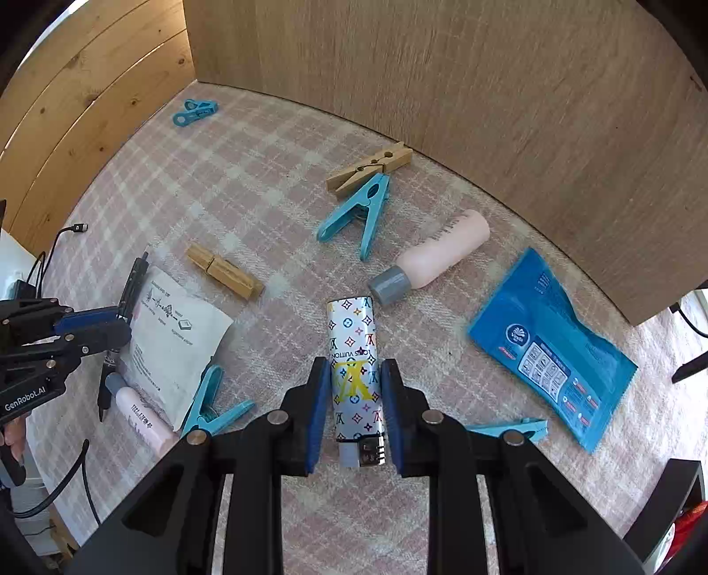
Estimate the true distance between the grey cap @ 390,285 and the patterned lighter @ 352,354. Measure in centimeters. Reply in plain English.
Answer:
They're about 3.6 cm apart.
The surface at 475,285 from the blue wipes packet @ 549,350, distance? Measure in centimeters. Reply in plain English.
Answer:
approx 5.7 cm
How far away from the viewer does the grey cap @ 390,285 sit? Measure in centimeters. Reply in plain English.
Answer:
The depth is 12.5 cm.
